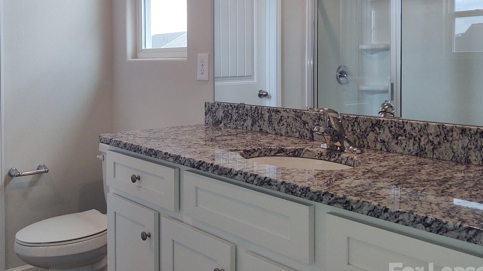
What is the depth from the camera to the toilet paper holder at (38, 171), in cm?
277.6
